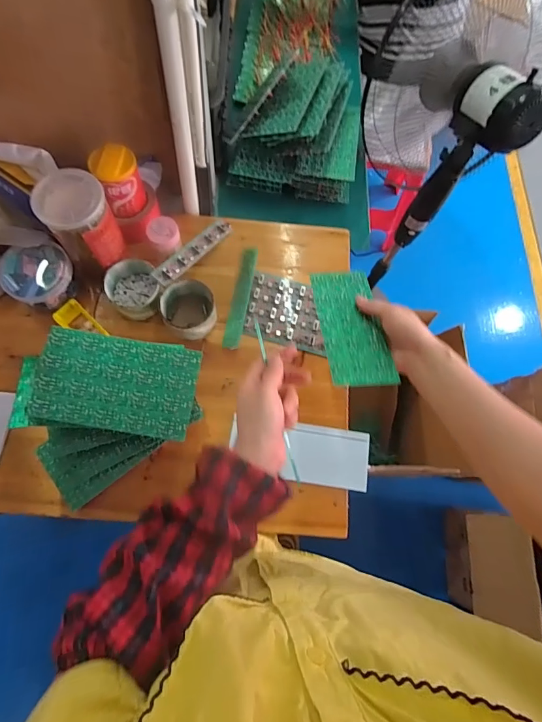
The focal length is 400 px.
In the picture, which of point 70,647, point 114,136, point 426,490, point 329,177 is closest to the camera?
point 70,647

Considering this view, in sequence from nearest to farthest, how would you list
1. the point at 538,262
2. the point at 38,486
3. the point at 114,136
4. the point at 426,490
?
the point at 38,486, the point at 114,136, the point at 426,490, the point at 538,262

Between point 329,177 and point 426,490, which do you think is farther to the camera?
point 426,490

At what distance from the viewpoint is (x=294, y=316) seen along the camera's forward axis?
25.09 inches

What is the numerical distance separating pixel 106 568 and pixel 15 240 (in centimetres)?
48.9

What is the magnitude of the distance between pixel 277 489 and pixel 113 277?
437mm

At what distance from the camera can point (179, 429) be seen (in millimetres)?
446

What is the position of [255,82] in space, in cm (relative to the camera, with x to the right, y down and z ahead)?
(-3.1, -56.0, 78.1)

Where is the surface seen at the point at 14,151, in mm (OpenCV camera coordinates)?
(-384, -313, 579)

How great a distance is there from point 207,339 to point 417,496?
1.096 meters

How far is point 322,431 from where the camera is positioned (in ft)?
1.945

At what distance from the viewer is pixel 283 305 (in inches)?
25.21

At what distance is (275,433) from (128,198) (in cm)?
45.2

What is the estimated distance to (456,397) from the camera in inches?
16.70

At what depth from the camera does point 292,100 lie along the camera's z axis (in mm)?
641

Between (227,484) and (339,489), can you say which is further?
(339,489)

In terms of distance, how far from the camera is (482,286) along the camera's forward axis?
1.778 meters

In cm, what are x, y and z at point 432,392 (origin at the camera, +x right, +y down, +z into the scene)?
(17.6, 3.3, 44.0)

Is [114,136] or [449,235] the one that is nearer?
[114,136]

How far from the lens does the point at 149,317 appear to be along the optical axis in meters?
0.626

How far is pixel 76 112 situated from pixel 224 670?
2.314ft

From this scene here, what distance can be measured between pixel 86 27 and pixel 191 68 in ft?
0.424

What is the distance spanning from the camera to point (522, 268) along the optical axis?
1.648 meters
